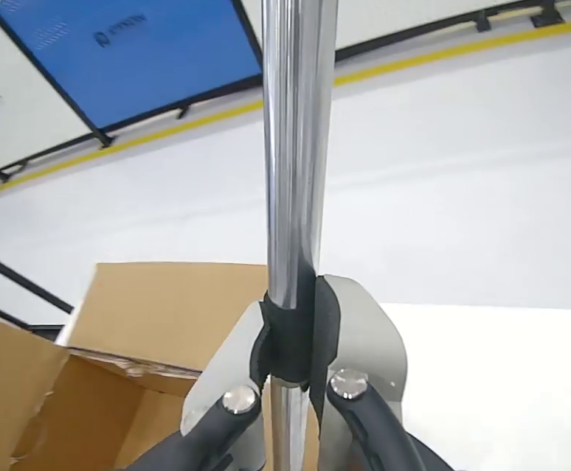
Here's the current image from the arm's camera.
Comparing point (x=288, y=433) with the rod at (x=293, y=82), the nearer to the camera is the rod at (x=293, y=82).
From where the picture was taken, point (x=383, y=55) is about 86 inches away.
In camera coordinates, point (x=540, y=161) has a depth of 51 inches.
Relative to the camera, point (x=76, y=62) sits at a depth of 92 inches.
The camera sees point (x=170, y=410) at a depth of 20 inches.
The distance from the camera to point (x=12, y=351) is 16 inches.
In camera coordinates, point (x=247, y=96) has a depth of 95 inches.
